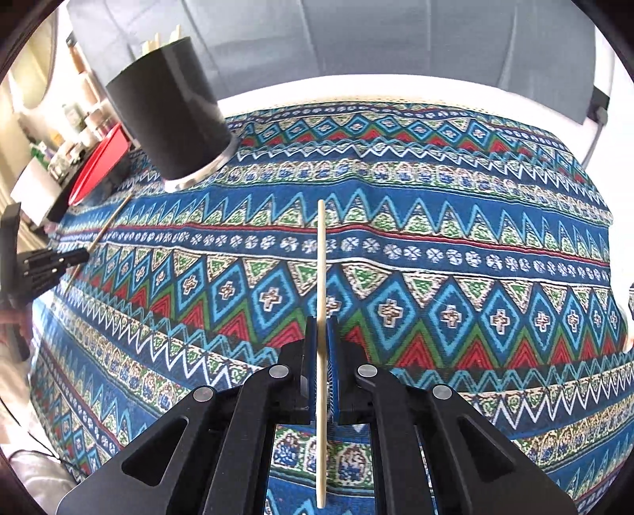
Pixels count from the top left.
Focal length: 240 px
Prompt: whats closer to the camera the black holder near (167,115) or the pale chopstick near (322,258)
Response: The pale chopstick

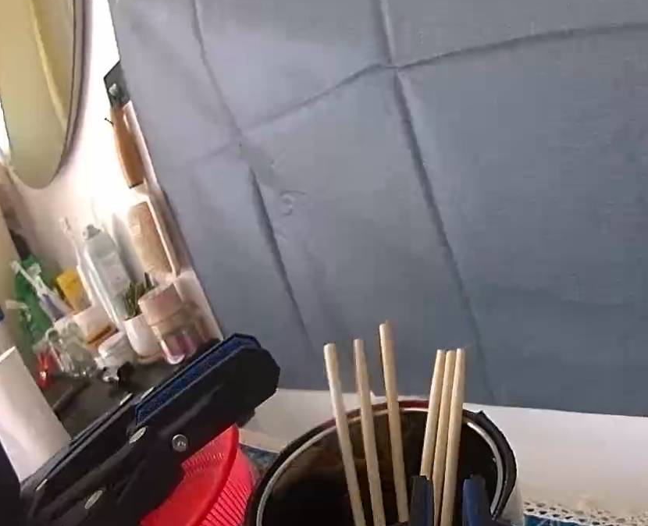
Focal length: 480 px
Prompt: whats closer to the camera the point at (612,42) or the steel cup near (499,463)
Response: The steel cup near (499,463)

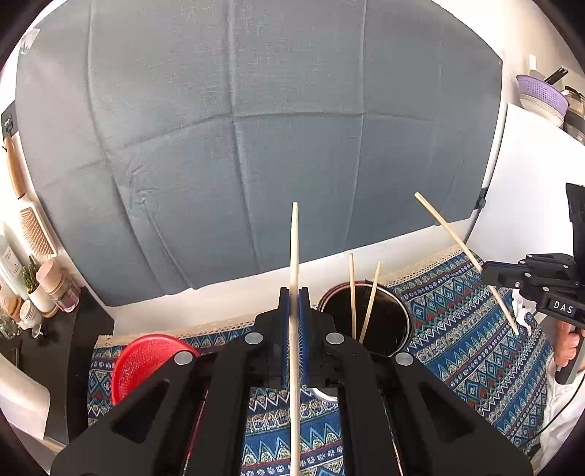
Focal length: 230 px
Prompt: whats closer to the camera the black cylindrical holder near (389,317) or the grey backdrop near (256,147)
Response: The black cylindrical holder

